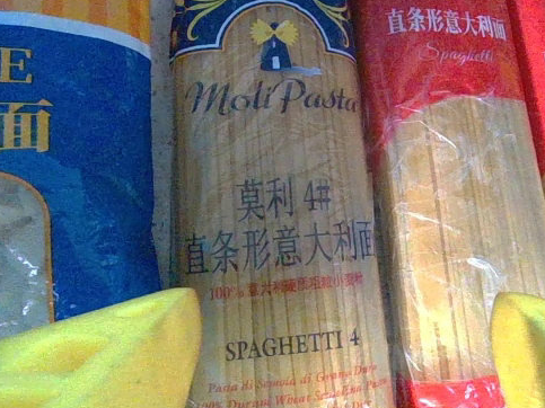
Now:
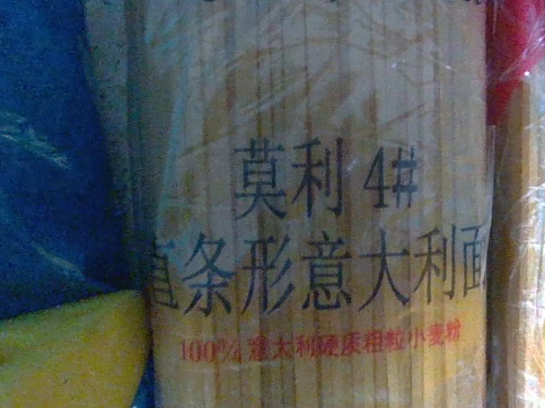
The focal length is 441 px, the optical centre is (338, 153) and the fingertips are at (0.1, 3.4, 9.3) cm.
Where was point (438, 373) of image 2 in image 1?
[352, 302]
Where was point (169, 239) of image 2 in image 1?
[203, 234]
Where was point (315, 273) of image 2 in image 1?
[281, 246]
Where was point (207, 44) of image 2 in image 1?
[221, 135]
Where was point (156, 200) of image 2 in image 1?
[195, 215]
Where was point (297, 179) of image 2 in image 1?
[269, 198]
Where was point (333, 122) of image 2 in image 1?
[286, 169]
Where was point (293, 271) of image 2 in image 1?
[269, 246]
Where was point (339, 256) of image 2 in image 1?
[293, 236]
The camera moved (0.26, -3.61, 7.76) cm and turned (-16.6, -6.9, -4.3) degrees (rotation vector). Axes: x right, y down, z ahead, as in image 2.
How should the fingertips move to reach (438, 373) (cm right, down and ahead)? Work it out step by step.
Same point in image 1: (352, 302)
Lens distortion: small
Corrected for the turn = (352, 302) rotated by (16.6, 6.9, 4.3) degrees = (398, 172)
Parallax in y = 172 - 373 = -201 px
Pixels from centre = 172 - 153 = 19 px
Depth = (focal length × move down - pixels from centre × move ahead) / parallax = (441 × (-3.61) - 19 × 7.76) / (-201) = (-1592.01 - 147.44) / (-201) = -1739.45 / (-201) = 8.7 cm
Right of the camera = (x - centre x) × depth / focal length = (438 - 338) × 8.7 / 441 = 2.0 cm
Down from the camera = (y - centre y) × depth / focal length = (373 - 153) × 8.7 / 441 = 4.3 cm
From the fingertips = (right, down, depth) - fingertips = (2.0, 4.3, 8.7) - (0.1, 3.4, 9.3) = (1.9, 0.9, -0.6) cm
Between the fingers? yes
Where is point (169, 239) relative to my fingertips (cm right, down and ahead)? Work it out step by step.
Same point in image 1: (203, 234)
Lens distortion: small
Corrected for the turn = (203, 234) rotated by (16.6, 6.9, 4.3) degrees = (260, 97)
Parallax in y = 97 - 239 = -142 px
Pixels from centre = 97 - 153 = -56 px
Depth = (focal length × move down - pixels from centre × move ahead) / parallax = (441 × (-3.61) - (-56) × 7.76) / (-142) = (-1592.01 - (-434.56)) / (-142) = -1157.45 / (-142) = 8.2 cm
Right of the camera = (x - centre x) × depth / focal length = (169 - 338) × 8.2 / 441 = -3.1 cm
Down from the camera = (y - centre y) × depth / focal length = (239 - 153) × 8.2 / 441 = 1.6 cm
From the fingertips = (right, down, depth) - fingertips = (-3.1, 1.6, 8.2) - (0.1, 3.4, 9.3) = (-3.2, -1.8, -1.1) cm
Between the fingers? no
